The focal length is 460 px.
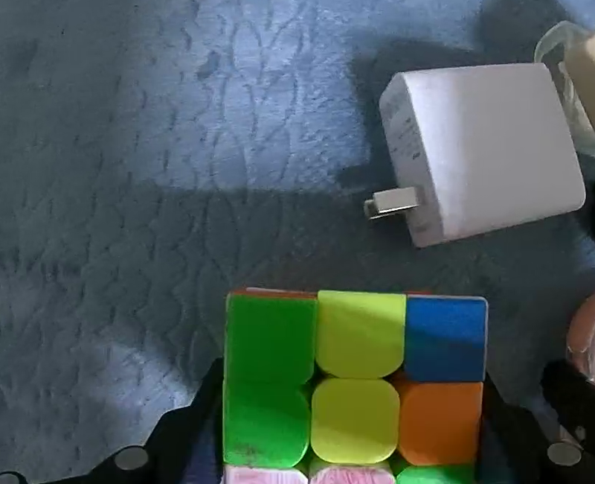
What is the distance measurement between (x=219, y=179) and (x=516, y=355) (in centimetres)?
12.1

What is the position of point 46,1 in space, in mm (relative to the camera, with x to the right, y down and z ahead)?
(-102, -95, 144)

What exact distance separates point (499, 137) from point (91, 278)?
0.446ft

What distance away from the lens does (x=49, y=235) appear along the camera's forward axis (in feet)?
0.454

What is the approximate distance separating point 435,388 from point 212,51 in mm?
127

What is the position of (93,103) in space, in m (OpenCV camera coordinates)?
(-0.072, -0.048, 0.143)

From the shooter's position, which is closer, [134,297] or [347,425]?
[347,425]

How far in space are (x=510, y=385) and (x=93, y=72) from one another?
0.617 feet

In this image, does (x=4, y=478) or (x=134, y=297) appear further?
(x=134, y=297)

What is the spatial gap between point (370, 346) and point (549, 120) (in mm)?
97

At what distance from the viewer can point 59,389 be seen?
135mm

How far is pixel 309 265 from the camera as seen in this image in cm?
14.5

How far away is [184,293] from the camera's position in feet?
0.463

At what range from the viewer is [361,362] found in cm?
9.0

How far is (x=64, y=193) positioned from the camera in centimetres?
14.0

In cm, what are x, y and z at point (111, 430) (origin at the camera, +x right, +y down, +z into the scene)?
(-6.4, 6.2, 13.5)

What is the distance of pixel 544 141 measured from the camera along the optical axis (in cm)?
12.7

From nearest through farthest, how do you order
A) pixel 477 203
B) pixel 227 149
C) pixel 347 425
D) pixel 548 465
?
pixel 548 465, pixel 347 425, pixel 477 203, pixel 227 149

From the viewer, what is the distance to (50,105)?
141 mm

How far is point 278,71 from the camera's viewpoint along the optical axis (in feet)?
0.489

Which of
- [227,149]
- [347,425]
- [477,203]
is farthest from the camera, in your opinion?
[227,149]

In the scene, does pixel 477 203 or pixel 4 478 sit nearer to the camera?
pixel 4 478
